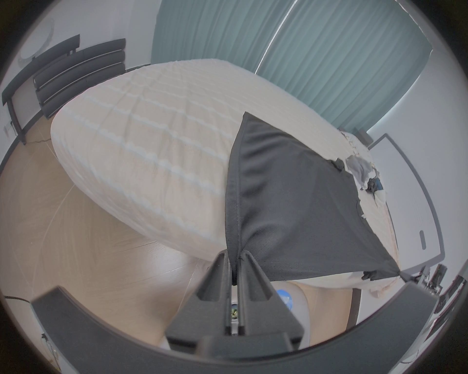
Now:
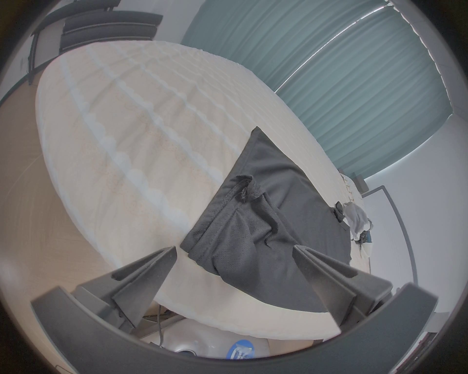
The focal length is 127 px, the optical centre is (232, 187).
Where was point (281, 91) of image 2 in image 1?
[261, 69]
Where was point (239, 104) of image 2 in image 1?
[225, 101]
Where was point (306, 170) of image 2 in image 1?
[297, 136]
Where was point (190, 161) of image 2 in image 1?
[205, 153]
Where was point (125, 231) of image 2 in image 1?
[180, 198]
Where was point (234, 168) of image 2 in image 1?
[233, 149]
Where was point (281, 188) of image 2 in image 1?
[273, 155]
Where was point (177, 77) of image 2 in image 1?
[171, 96]
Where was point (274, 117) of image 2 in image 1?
[258, 100]
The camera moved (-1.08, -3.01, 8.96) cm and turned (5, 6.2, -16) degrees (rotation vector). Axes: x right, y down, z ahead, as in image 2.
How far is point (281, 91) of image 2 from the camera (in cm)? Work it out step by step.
Same point in image 1: (261, 69)
Lens distortion: too large to triangulate
Depth ≈ 120.3 cm
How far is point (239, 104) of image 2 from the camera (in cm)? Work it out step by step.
Same point in image 1: (225, 101)
Lens distortion: too large to triangulate
Depth ≈ 32.8 cm
